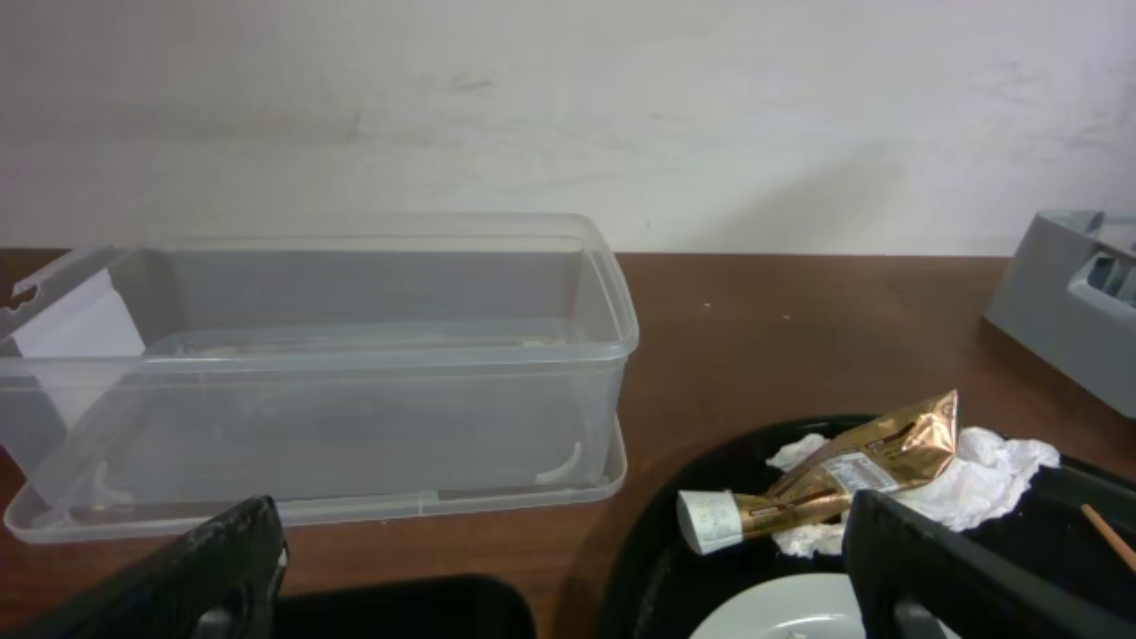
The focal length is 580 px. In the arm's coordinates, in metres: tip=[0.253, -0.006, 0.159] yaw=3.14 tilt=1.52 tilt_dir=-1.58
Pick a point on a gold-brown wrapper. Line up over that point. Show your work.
Gold-brown wrapper: at (893, 453)
Where the gripper would land: below the image
Offset right in the image ~ 0.177 m
Offset up in the image ~ 0.161 m
Image right, in the arm's axes = (cos(yaw), sin(yaw)) = (cos(3.14), sin(3.14)) = (-1.000, 0.002)
Image up, in the arm's axes = (-sin(yaw), cos(yaw)) = (-0.002, -1.000)
Move = offset right * image right + offset up * image up = 0.177 * (-1.000, 0.002) + 0.161 * (-0.002, -1.000) = (-0.177, -0.161) m
New position = tip + move = (0.253, -0.006) + (-0.177, -0.161) = (0.076, -0.167) m
Length of the move = sqrt((-0.177)**2 + (-0.161)**2) = 0.239 m
Already lined up (within 0.02 m)? 0.239 >= 0.02, so no
